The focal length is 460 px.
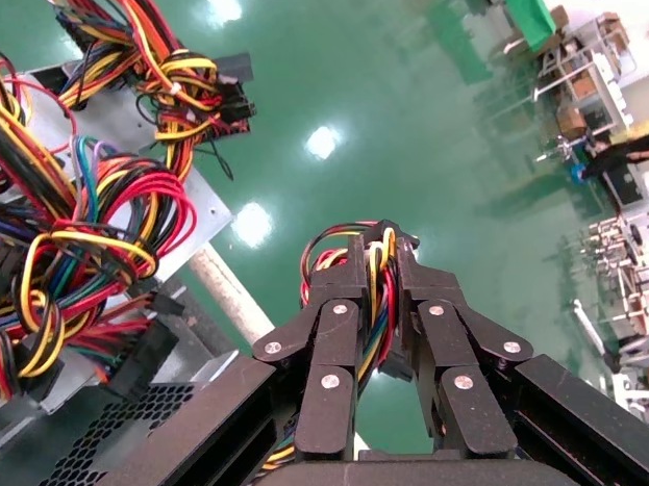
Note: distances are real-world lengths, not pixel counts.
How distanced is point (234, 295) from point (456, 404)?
1.139 feet

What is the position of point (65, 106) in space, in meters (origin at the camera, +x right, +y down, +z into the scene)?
(-0.140, -0.074, 0.253)

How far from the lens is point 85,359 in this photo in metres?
0.23

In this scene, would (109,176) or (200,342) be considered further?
(200,342)

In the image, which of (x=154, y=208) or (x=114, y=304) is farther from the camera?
(x=114, y=304)

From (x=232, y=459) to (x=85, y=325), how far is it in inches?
5.49

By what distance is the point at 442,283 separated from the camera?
12.5cm

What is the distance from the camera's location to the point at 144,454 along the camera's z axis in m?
0.07

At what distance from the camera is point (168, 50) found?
253 mm

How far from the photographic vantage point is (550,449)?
0.280 ft

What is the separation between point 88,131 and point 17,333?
14.1 centimetres

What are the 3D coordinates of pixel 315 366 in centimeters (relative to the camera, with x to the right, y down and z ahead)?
(-0.2, 2.5, 9.1)

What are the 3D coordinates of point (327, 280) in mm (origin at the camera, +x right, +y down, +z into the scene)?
(1, 11, 129)

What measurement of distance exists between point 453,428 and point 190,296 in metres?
0.39

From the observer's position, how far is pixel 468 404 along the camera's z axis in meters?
0.08

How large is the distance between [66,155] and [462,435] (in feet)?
0.80

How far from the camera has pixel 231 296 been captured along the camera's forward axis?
40.9 cm

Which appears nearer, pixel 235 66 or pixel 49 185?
pixel 49 185

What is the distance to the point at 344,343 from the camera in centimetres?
9.8

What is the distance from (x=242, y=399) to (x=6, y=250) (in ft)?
0.44

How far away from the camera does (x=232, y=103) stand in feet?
0.85

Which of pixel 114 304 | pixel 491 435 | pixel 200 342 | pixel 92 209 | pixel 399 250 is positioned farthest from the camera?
pixel 200 342

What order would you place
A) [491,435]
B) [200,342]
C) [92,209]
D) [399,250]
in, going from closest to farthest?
1. [491,435]
2. [399,250]
3. [92,209]
4. [200,342]
